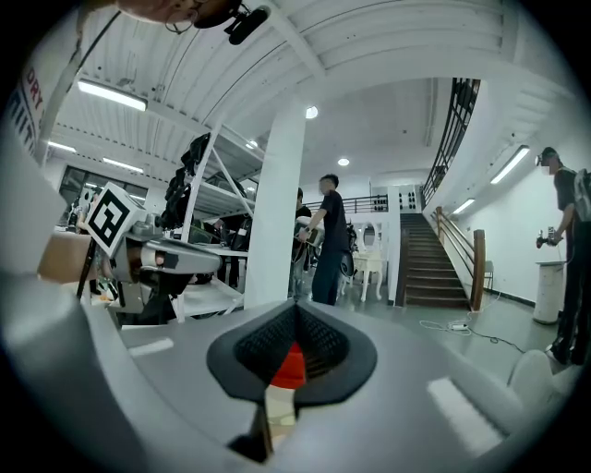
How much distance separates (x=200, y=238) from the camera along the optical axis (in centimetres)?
116.1

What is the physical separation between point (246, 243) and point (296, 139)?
104.1cm

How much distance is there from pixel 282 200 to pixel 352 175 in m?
6.715

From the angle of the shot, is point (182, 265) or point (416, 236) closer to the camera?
point (182, 265)

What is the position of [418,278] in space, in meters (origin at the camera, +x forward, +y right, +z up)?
(2.137, 2.329, -0.877)

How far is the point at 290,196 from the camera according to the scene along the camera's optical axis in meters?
1.085

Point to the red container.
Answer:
[289,365]

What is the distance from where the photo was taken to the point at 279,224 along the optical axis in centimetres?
101.0

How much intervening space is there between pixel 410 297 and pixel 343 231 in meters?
1.877

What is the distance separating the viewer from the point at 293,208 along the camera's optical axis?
109.8 centimetres

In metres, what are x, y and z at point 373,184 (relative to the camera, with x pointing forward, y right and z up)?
(6.315, 3.772, 2.468)

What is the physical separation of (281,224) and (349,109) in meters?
4.960

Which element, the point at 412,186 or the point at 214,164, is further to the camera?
the point at 412,186

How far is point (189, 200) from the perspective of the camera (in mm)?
688

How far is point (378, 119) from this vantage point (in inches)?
141.37

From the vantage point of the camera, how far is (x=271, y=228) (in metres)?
0.976

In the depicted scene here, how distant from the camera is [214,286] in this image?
48.79 inches

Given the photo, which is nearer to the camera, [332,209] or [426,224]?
[332,209]
